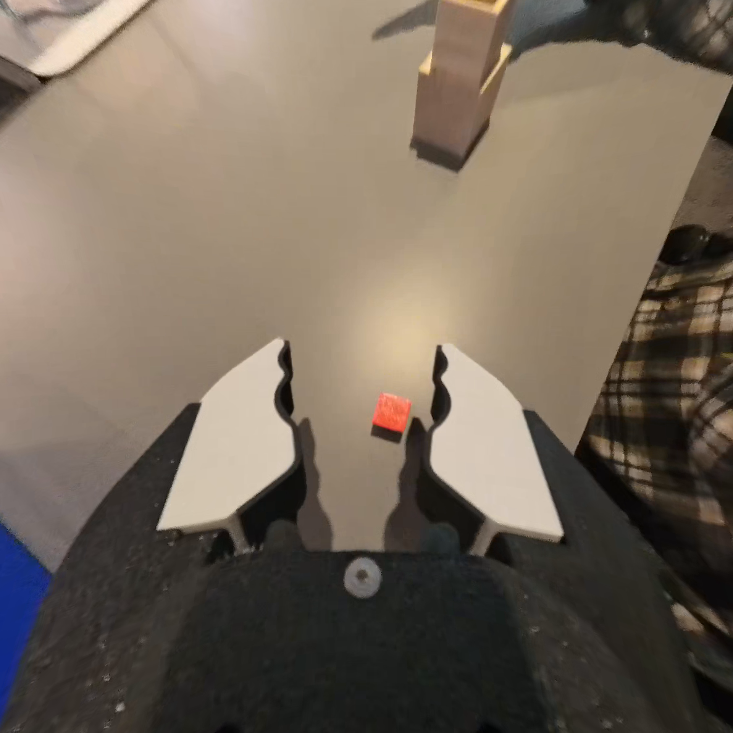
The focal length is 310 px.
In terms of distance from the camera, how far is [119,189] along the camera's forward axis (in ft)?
0.896

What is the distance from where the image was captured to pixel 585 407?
0.205 meters

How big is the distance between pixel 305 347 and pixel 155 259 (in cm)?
15.0

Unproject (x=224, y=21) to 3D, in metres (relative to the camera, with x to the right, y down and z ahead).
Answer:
(-0.150, -0.365, 0.325)

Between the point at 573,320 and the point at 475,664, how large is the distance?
0.236 m

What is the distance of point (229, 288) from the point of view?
0.793 ft

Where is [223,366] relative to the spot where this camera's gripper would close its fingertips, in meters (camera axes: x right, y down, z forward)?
(-0.104, 0.010, 0.081)

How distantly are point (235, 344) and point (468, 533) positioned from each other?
0.208 metres

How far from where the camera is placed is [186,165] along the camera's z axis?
27.7 cm

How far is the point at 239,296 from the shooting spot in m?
0.240

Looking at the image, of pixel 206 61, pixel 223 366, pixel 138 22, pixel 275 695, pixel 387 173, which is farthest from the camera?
pixel 138 22

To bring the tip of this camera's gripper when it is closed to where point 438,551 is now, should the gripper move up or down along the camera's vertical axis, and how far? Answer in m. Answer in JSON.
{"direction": "down", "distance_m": 0.044}

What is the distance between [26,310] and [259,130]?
247 millimetres

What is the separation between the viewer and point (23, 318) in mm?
243

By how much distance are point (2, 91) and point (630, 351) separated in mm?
664

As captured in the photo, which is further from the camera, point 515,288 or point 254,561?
point 515,288

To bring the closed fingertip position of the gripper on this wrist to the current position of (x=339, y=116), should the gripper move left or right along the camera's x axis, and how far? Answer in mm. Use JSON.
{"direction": "left", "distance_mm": 24}

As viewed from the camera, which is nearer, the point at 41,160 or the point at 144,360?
the point at 144,360

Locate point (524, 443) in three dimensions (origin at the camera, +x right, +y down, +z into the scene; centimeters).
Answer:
(4.1, 2.0, 7.9)

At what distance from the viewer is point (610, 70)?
281 mm

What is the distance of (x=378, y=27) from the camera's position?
31.2 cm

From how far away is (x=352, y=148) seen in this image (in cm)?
27.3

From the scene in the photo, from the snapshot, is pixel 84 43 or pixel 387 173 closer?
pixel 387 173

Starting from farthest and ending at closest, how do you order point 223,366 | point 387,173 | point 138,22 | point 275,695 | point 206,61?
point 138,22 > point 206,61 > point 387,173 > point 223,366 > point 275,695

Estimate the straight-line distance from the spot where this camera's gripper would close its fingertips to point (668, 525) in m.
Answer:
0.277

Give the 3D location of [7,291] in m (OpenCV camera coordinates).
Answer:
(-0.292, -0.061, 0.250)

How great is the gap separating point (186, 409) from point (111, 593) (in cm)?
4.6
